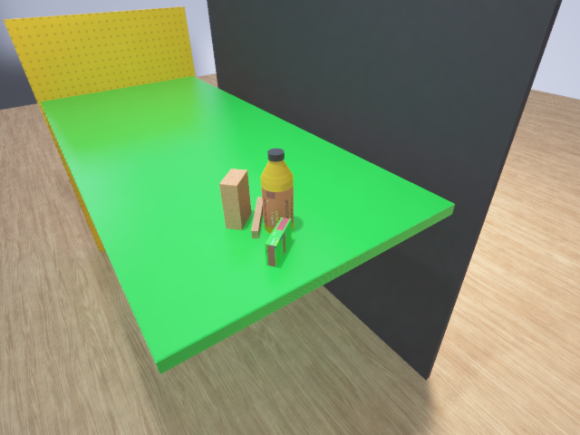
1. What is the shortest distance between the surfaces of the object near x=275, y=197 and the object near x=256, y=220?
0.007 m
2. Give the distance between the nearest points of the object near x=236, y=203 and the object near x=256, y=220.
0.011 m
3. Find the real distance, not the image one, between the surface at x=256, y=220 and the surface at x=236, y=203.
0.057 m
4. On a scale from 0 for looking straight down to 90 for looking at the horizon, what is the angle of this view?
55 degrees
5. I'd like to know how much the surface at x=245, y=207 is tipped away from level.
90 degrees
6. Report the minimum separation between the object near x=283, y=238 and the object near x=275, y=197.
0.011 m
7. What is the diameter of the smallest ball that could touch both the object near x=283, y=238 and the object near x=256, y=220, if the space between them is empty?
0.042 m
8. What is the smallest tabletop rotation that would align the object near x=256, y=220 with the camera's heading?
2 degrees
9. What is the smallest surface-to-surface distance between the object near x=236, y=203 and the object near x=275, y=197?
0.039 m
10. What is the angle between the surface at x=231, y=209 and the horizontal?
90 degrees
